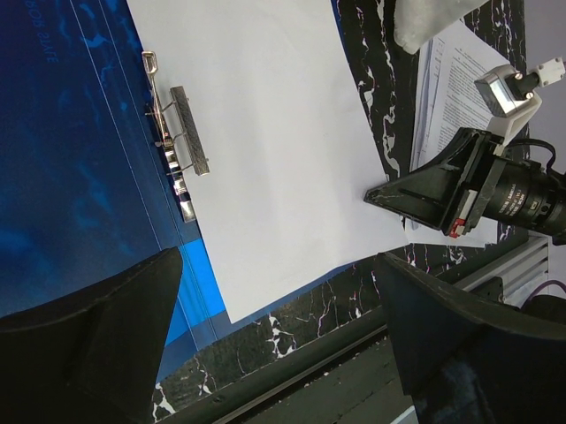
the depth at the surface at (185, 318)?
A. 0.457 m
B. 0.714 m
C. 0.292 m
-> C
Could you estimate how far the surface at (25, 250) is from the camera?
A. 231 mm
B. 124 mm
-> A
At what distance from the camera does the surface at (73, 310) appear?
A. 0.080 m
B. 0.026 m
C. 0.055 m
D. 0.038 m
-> A
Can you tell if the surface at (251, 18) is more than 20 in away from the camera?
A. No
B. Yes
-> A
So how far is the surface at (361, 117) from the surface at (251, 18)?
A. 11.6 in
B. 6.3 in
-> B
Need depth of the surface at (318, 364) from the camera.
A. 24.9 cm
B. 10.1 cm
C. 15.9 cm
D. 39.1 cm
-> D
